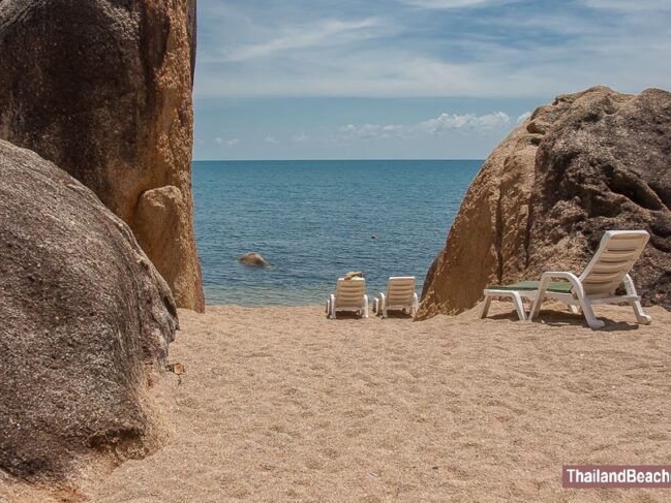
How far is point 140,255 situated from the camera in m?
7.16

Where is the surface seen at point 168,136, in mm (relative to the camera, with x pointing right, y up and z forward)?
(-2168, 1486, 10313)

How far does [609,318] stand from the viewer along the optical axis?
8.88 metres

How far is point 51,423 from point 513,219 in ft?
26.1

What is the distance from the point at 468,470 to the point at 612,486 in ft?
2.61

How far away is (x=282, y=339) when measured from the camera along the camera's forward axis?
8566 millimetres

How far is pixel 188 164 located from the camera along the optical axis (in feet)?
35.2

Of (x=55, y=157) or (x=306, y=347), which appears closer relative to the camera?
(x=306, y=347)

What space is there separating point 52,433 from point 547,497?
267 cm

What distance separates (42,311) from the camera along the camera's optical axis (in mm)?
4475

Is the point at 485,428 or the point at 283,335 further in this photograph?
the point at 283,335

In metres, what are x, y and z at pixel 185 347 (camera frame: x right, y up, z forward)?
(-1.40, -0.90, 7.42)

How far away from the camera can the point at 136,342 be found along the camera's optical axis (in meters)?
5.62

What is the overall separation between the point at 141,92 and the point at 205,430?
5678 mm

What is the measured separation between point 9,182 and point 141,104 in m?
5.11

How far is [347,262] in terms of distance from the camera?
27.7 metres

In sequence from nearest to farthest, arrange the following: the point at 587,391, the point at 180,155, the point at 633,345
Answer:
the point at 587,391
the point at 633,345
the point at 180,155

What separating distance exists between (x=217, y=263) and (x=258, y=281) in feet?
15.6

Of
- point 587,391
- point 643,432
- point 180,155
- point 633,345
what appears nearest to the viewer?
point 643,432

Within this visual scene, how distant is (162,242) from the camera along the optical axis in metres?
10.2

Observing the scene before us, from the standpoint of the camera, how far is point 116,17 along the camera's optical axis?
9.49 m

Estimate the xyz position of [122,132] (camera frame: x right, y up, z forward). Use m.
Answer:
(-2.59, 1.45, 9.71)

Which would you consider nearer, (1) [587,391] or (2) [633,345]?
(1) [587,391]
